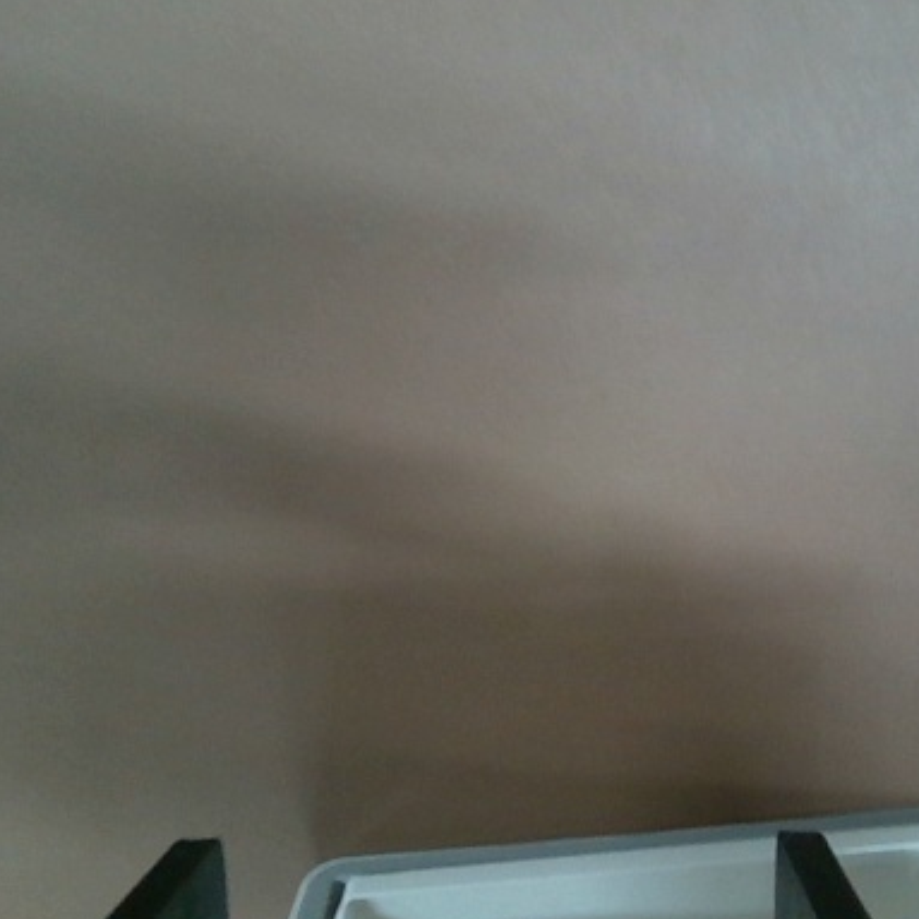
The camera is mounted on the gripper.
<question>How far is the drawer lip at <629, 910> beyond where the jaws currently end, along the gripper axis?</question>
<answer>8.0in.</answer>
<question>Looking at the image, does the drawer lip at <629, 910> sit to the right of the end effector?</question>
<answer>Yes</answer>
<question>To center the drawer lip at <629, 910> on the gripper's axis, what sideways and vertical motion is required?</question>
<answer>Right by 1.4in; down by 4.8in.</answer>
